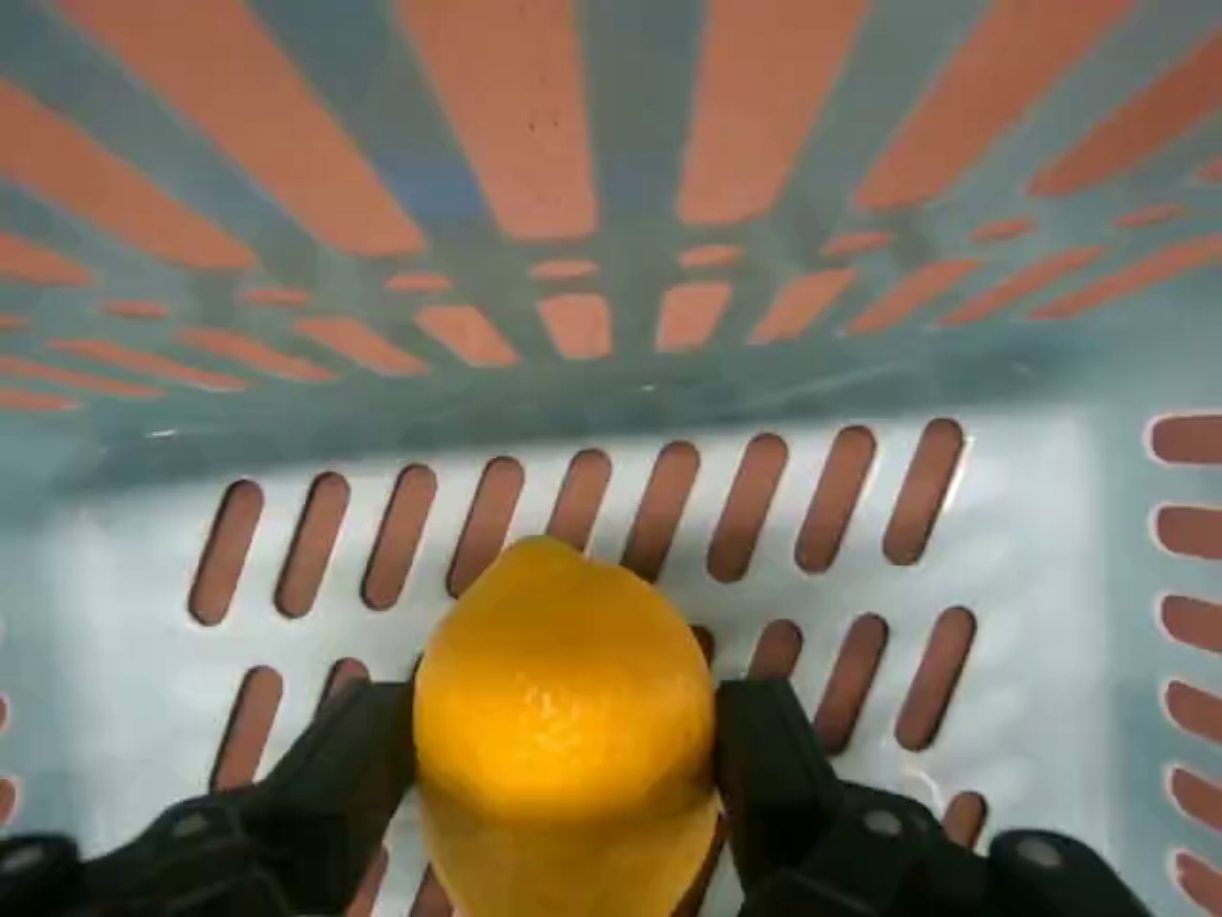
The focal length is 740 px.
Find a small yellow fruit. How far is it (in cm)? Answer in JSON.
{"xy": [564, 715], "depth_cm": 11.3}
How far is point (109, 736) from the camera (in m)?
0.183
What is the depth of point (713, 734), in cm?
12.6
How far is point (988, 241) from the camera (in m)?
0.101
